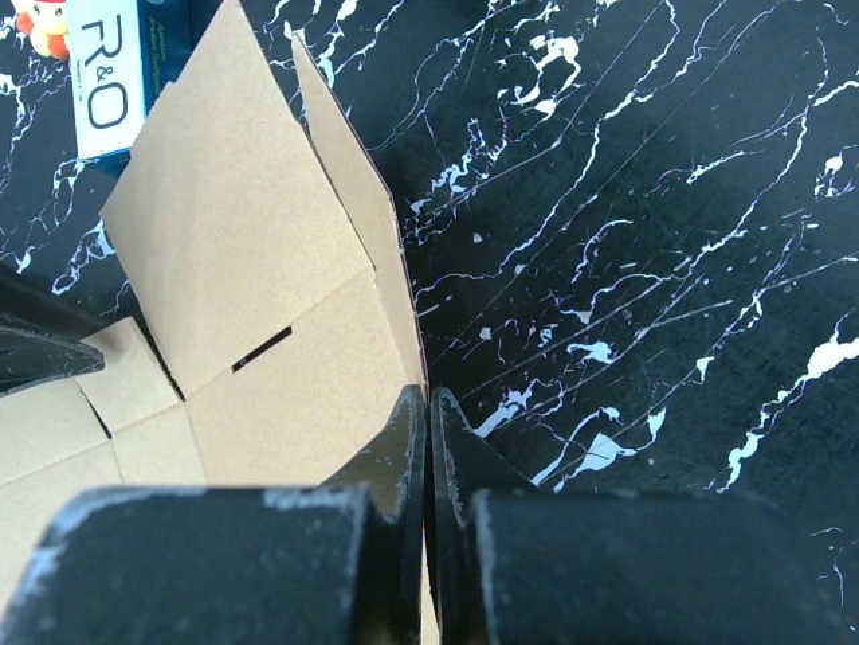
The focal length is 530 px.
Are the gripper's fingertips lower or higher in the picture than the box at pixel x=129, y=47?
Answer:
lower
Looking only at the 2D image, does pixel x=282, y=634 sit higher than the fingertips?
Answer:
no
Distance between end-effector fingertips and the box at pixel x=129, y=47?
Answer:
26.7 cm
